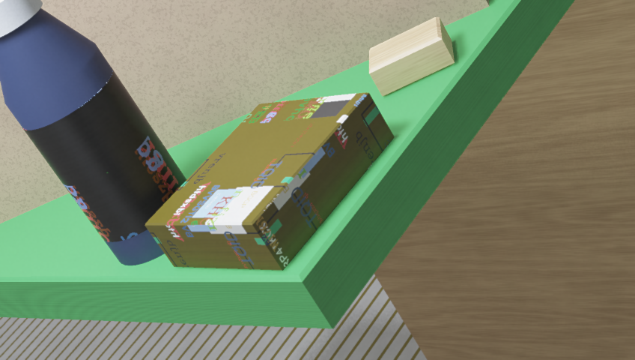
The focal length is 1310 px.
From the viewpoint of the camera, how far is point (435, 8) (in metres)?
0.66

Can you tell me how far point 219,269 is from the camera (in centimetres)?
56.9

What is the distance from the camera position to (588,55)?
127.3cm

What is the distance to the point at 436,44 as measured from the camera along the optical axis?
61.2 centimetres

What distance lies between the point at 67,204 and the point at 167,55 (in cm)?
10.6

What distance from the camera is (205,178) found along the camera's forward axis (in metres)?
0.59

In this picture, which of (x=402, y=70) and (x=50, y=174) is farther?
(x=50, y=174)

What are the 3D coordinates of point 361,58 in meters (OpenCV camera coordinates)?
(0.023, -0.063, 0.675)

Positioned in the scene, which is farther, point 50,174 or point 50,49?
point 50,174

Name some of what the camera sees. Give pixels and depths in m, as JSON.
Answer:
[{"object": "box", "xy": [271, 183], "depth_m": 0.548}]

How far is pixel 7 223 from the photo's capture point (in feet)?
2.45

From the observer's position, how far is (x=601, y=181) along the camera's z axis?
1376 mm

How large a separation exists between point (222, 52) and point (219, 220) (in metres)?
0.16

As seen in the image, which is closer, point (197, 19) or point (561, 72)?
point (197, 19)

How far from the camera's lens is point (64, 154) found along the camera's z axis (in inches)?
23.03

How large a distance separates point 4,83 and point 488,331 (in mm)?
1163

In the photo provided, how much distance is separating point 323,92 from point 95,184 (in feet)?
0.46

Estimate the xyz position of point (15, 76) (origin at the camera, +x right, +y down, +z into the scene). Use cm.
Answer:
(-13.2, -4.5, 57.2)
